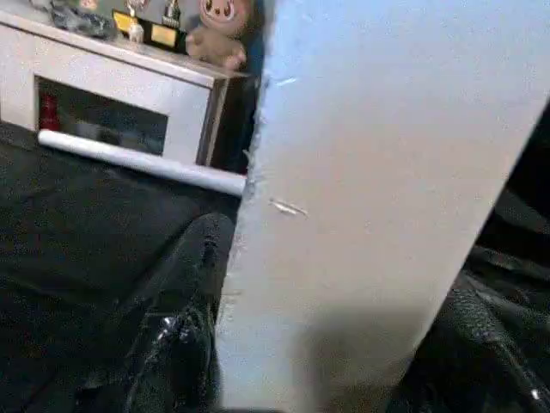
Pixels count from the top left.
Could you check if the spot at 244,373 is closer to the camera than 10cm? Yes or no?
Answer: yes
